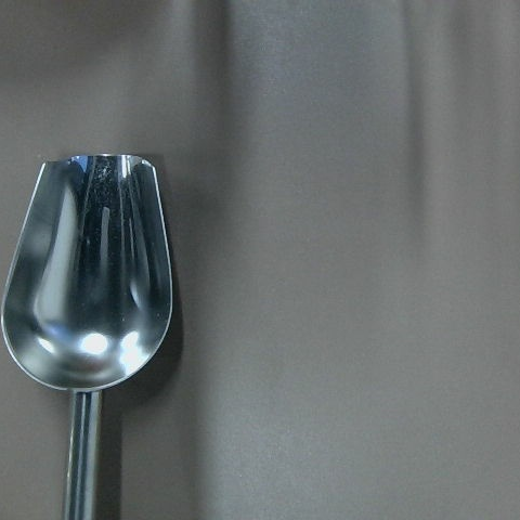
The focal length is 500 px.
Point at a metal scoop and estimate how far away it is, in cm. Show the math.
Location: (87, 306)
Edge pixels: (4, 337), (163, 337)
Span in the image = 163 - 4 = 159 px
Real span ≈ 8.5 cm
Depth = focal length · real span / span in the image = 500 · 8.5 / 159 = 26.7 cm
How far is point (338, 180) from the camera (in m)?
0.33
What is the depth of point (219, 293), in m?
0.33
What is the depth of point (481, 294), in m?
0.33
